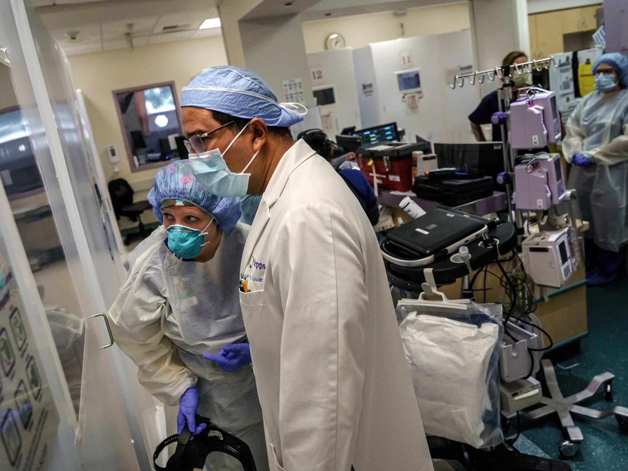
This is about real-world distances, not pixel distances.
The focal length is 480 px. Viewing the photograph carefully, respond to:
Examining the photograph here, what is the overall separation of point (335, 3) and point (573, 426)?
4.22 metres

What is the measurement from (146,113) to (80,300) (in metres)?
7.39

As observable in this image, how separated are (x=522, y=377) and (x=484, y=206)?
1.29 m

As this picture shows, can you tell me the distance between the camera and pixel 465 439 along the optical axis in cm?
163

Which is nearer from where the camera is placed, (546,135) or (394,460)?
(394,460)

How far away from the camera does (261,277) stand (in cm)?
106

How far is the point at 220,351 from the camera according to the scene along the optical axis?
1.41 metres

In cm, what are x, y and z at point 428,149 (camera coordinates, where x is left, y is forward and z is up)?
(-87, 374, 66)

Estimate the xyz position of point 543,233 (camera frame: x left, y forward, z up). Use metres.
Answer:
(-1.05, 2.26, 0.01)

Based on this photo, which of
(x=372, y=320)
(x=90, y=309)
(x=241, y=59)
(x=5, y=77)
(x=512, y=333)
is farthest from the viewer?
(x=241, y=59)

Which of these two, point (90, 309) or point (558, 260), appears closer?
point (90, 309)

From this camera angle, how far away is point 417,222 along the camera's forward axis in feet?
6.58

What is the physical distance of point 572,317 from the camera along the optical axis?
9.33ft

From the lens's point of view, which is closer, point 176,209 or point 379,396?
point 379,396

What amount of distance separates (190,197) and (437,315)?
100 cm

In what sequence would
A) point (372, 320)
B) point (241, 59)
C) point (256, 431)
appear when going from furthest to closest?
point (241, 59), point (256, 431), point (372, 320)

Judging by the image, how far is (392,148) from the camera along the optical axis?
358 centimetres

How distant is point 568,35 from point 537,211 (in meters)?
7.03

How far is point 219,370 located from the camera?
1.47 metres

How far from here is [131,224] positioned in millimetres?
7758

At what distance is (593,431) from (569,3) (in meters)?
7.30

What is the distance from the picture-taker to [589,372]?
272cm

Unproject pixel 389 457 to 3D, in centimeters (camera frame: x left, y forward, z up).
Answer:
(-19, 122, -55)
